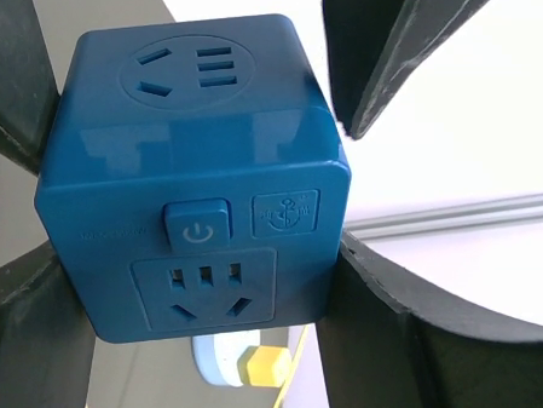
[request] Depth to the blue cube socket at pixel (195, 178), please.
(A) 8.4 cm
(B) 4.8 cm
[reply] (A)
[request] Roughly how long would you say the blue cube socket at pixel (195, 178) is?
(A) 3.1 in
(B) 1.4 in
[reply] (A)
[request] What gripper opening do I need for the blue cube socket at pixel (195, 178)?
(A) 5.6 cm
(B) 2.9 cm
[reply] (A)
